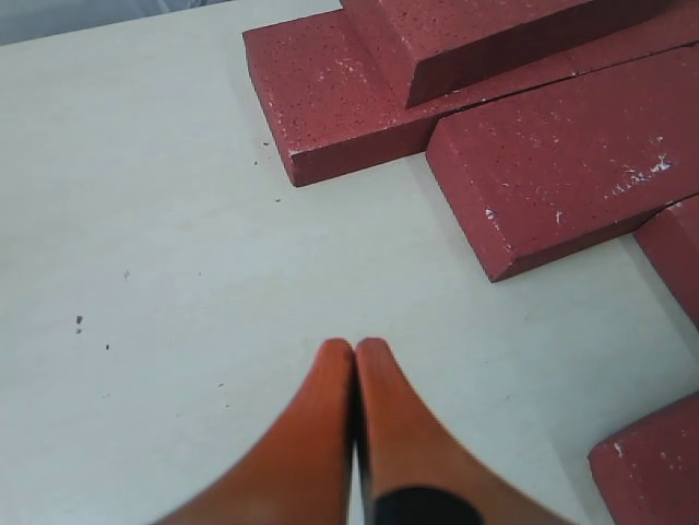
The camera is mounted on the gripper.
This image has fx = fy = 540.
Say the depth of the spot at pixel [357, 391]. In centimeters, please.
9.6 cm

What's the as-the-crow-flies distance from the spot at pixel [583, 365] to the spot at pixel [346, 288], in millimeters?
173 mm

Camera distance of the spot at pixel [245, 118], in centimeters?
44.2 cm

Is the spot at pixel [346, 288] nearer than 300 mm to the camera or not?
No

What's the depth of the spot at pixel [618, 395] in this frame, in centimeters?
36.9 cm

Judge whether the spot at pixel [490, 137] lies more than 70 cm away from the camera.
No

